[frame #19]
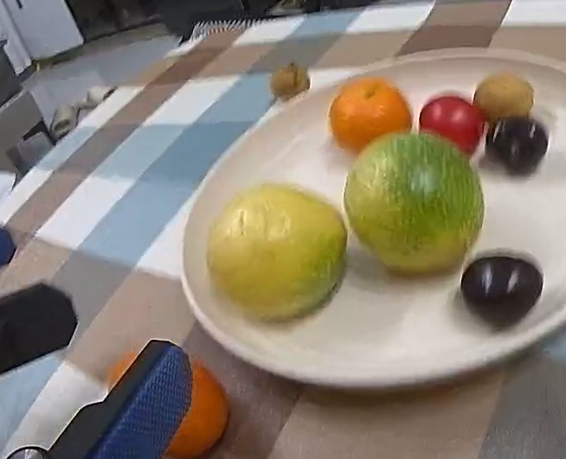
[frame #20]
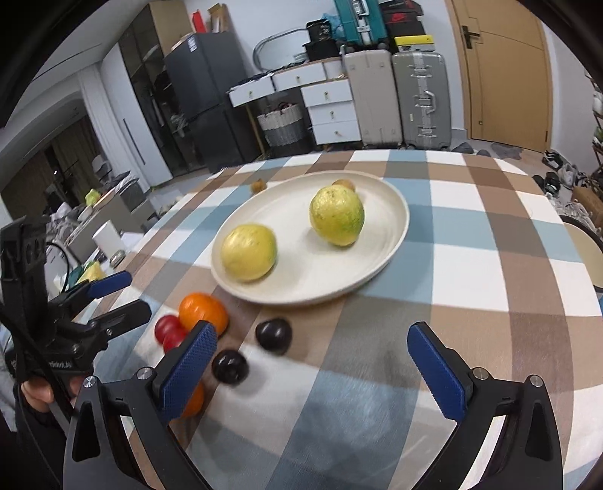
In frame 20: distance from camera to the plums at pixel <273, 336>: 14.2 cm
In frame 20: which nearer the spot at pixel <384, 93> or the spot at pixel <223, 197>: the spot at pixel <223, 197>
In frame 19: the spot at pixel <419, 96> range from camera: 27.4 cm
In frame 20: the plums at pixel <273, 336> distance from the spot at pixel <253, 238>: 8.1 cm
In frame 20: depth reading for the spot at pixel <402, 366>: 12.5 cm
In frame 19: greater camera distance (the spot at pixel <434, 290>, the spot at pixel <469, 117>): the spot at pixel <469, 117>
